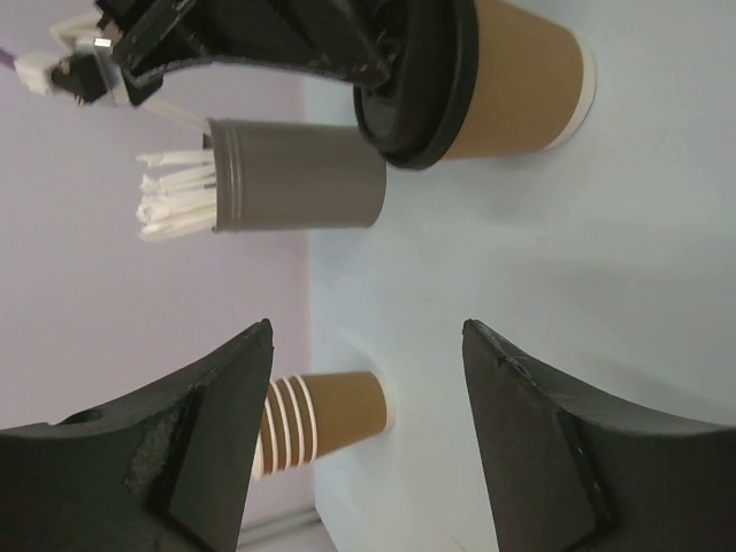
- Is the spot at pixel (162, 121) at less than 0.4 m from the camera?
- Nope.
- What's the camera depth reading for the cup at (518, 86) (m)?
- 0.199 m.
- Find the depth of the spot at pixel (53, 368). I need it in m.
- 0.581 m.
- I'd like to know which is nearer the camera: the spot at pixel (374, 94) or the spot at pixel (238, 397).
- The spot at pixel (238, 397).
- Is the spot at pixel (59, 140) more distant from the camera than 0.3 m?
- Yep.
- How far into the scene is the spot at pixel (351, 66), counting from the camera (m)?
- 0.210 m.
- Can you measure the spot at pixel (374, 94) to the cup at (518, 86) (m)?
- 0.066 m.
